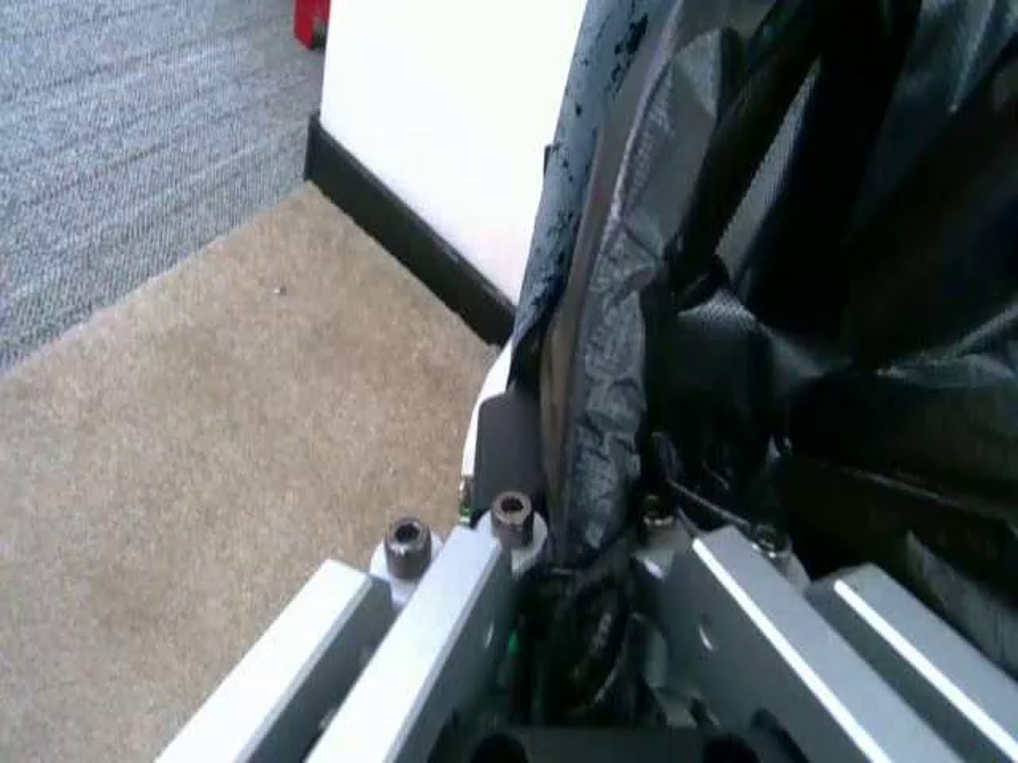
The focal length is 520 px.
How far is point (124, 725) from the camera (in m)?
0.304
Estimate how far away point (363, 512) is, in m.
0.423
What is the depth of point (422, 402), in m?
0.493
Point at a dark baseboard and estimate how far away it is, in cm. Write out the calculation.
Position in the image: (334, 170)
Endpoints: (388, 250), (419, 218)
Span in pixels = √((419 − 388)² + (250 − 218)²) = 45 px
Physical span ≈ 4.9 cm
Depth = focal length × physical span / span in pixels = 520 × 4.9 / 45 = 56.6 cm
